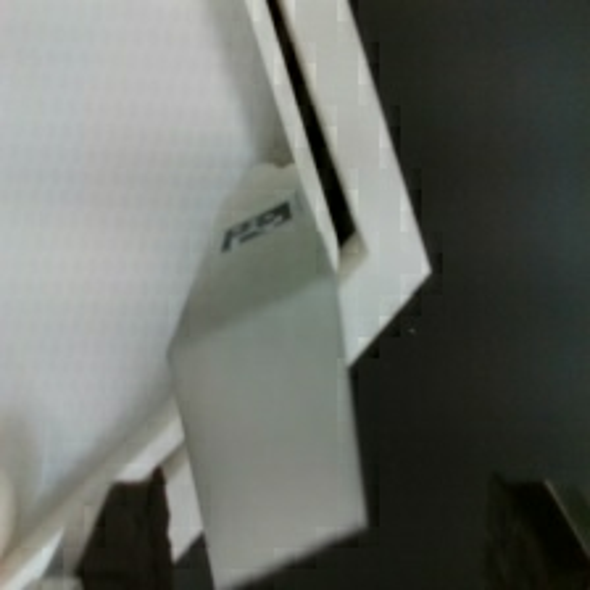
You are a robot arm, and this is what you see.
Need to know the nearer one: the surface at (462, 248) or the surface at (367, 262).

surface at (367, 262)

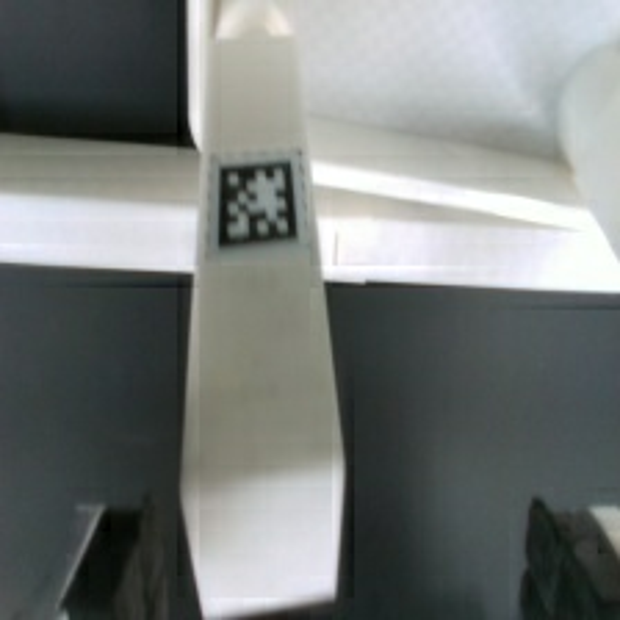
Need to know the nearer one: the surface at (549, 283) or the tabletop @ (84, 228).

tabletop @ (84, 228)

